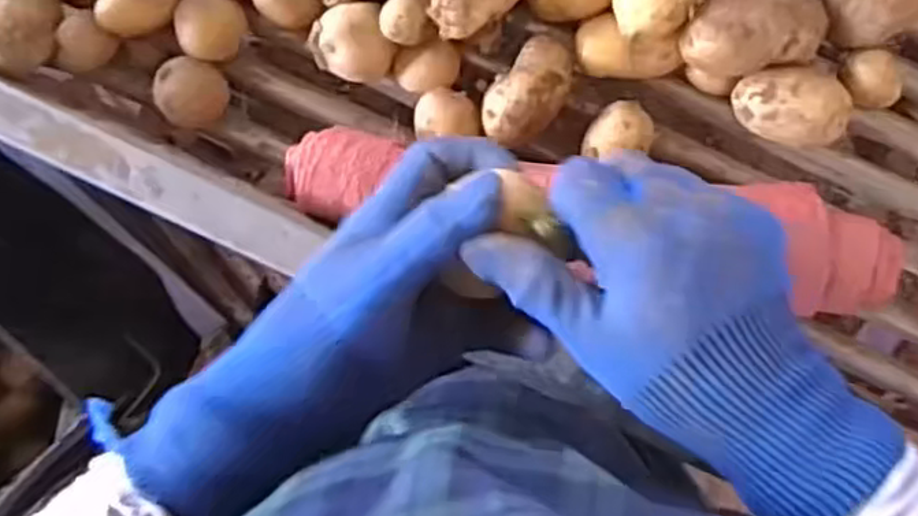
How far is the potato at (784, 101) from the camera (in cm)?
46.9
